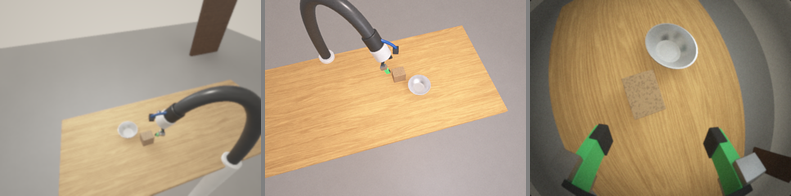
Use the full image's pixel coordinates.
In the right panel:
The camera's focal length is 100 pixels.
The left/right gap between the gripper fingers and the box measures 2.4 cm to the left.
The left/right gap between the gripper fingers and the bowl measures 3.0 cm to the right.
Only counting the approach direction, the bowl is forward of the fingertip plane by 20.3 cm.
